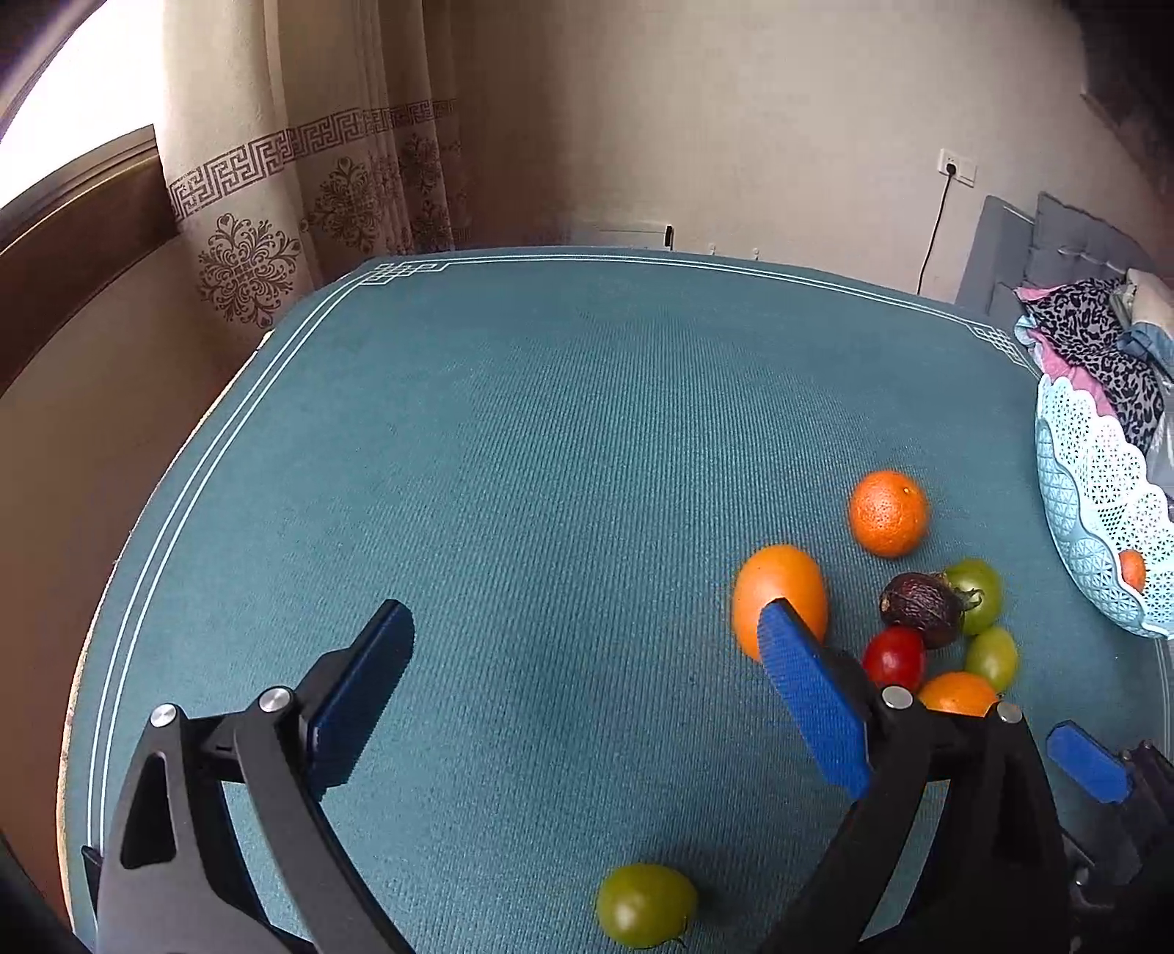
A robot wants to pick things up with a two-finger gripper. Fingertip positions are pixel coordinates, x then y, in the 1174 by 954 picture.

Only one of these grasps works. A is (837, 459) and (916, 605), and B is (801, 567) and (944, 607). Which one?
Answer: A

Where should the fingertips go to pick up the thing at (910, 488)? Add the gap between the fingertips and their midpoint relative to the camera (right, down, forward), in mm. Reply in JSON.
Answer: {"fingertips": [[832, 484], [921, 572]], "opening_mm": 64, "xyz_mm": [140, 21, 180]}

